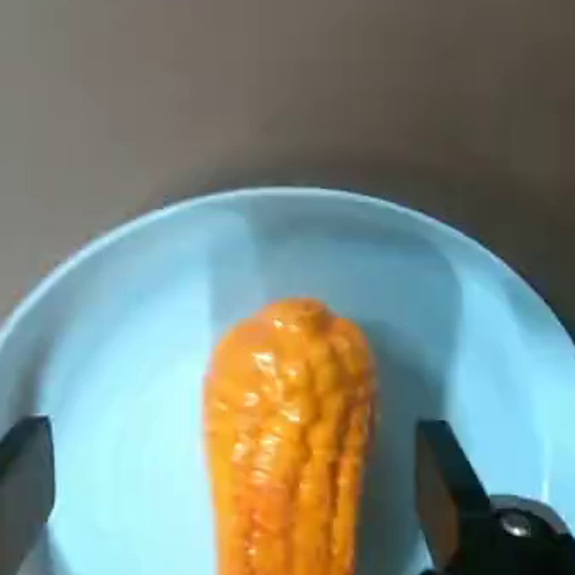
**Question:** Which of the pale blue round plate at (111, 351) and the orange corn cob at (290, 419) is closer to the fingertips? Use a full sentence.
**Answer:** Between the orange corn cob at (290, 419) and the pale blue round plate at (111, 351), the closer to the fingers is the orange corn cob.

